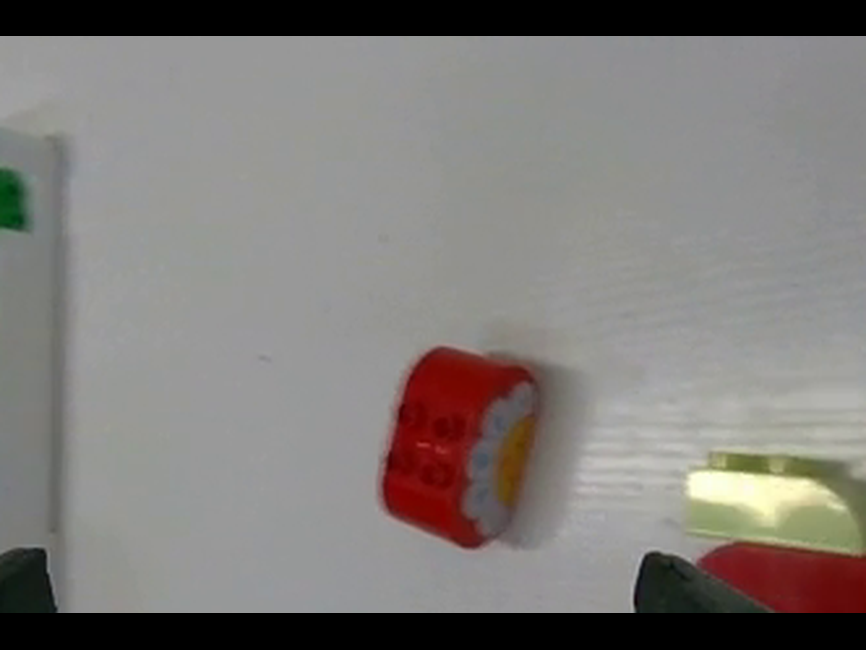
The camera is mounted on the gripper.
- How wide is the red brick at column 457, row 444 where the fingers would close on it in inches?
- 1.9 in.
